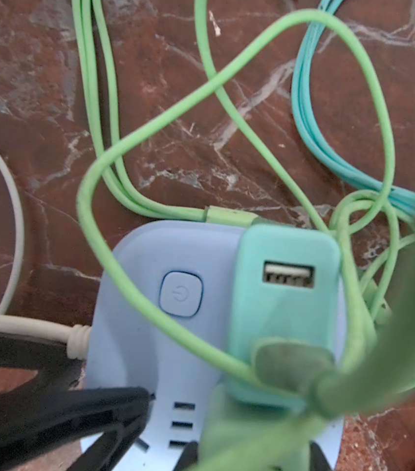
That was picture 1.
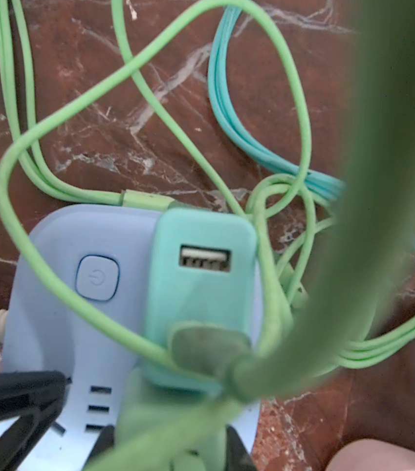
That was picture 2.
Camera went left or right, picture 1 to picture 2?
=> right
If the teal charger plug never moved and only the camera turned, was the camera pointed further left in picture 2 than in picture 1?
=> no
